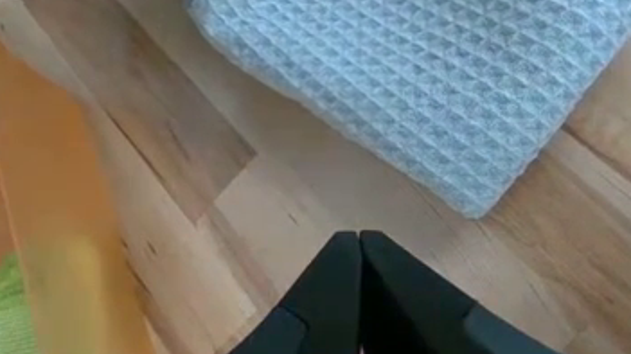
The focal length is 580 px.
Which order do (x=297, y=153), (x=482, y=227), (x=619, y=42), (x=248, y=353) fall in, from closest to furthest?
(x=248, y=353) → (x=619, y=42) → (x=482, y=227) → (x=297, y=153)

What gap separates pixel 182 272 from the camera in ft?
0.851

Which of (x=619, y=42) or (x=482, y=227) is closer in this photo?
(x=619, y=42)

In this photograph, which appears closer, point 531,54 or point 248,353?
point 248,353

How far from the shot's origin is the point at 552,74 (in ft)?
0.631

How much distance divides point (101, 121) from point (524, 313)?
0.710 ft

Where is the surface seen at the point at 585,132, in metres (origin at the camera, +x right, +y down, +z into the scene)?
(0.096, -0.016, 0.209)

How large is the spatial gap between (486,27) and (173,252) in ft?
0.532

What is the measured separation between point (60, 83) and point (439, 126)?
21.5 cm

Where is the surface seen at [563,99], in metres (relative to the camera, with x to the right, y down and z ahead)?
(0.082, -0.026, 0.192)

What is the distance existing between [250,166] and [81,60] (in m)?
0.125

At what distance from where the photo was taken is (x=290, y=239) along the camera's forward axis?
9.58 inches

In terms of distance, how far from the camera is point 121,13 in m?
0.306

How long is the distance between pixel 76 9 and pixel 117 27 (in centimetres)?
3.6

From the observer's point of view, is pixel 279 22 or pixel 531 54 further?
pixel 279 22

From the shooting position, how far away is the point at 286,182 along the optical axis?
0.249 meters

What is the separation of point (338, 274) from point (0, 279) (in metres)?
0.225

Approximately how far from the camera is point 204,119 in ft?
0.891

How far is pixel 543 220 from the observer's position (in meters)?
0.209

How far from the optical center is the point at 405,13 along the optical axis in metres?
0.219

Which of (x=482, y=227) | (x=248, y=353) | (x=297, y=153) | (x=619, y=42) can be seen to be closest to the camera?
(x=248, y=353)

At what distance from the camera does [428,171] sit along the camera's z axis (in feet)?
0.658

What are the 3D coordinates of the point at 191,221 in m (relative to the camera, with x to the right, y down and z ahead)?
(-0.056, 0.020, 0.263)
